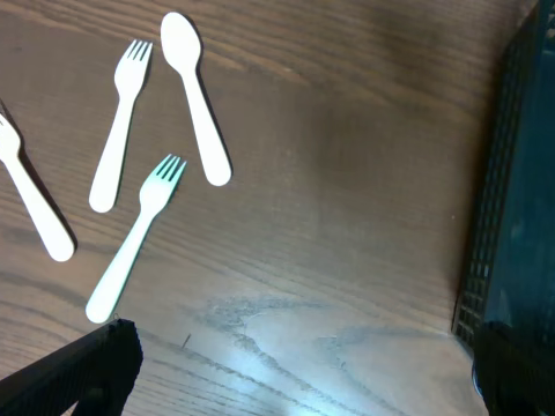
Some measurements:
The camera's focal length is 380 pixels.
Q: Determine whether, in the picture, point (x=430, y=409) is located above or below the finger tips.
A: below
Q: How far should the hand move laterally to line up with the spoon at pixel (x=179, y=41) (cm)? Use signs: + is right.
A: -11.0
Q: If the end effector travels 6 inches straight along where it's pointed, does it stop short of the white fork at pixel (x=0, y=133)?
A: yes
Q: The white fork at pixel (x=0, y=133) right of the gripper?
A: no
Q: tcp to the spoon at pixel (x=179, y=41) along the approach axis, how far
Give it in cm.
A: 29.8
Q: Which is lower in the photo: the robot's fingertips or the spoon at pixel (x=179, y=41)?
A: the robot's fingertips
